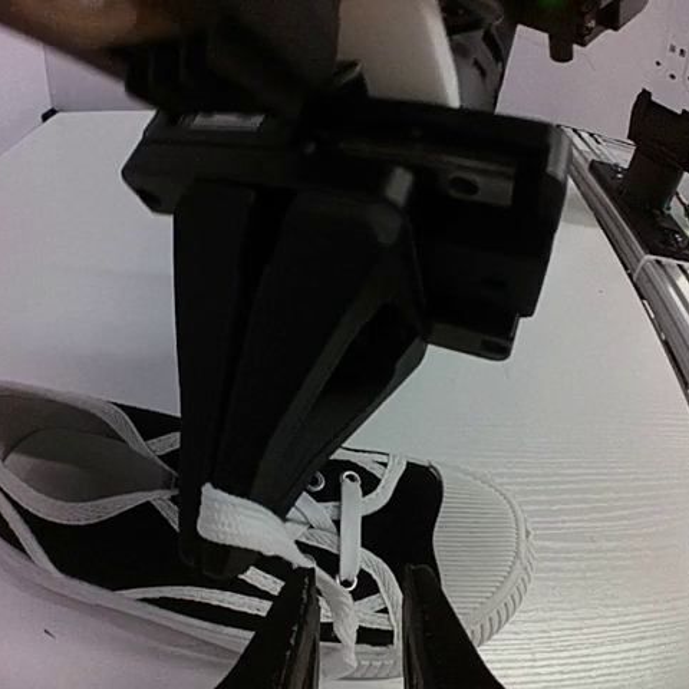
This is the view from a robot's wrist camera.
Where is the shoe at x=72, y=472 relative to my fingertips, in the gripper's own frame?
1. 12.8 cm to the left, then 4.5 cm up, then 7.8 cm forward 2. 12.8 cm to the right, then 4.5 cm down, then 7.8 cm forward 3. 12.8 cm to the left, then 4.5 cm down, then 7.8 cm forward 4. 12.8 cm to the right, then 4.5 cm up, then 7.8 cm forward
3.
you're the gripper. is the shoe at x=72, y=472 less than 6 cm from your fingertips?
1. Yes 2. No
2.
